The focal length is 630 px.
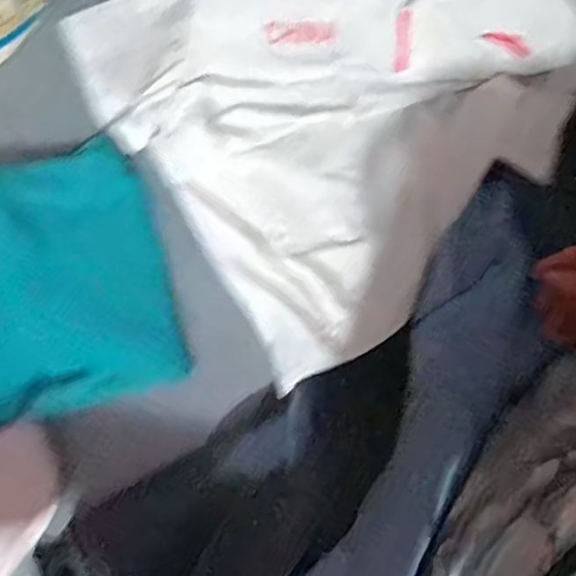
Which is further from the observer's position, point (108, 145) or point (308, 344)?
point (108, 145)

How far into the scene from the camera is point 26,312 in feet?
1.763

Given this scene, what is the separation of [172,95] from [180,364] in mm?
228

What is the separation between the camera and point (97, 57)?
572 millimetres

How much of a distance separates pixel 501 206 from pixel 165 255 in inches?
11.67

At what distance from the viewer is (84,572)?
492 millimetres

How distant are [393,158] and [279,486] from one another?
0.922 feet

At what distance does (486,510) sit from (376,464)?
0.086m

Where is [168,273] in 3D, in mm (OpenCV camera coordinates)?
(-102, -15, 554)

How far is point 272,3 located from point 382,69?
112 millimetres

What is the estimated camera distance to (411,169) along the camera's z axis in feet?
1.780

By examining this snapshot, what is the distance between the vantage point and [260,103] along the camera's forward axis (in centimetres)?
54.2

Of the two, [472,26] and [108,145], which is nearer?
[472,26]

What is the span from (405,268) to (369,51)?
195 millimetres

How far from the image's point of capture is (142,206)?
0.560 m

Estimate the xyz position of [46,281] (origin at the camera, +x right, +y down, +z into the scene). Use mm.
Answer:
(-200, -8, 538)

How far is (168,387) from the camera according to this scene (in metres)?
0.533

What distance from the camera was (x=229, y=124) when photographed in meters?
0.537

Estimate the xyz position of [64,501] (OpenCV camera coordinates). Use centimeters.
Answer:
(-17.0, 15.9, 51.8)

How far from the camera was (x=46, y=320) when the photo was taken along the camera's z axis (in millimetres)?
538
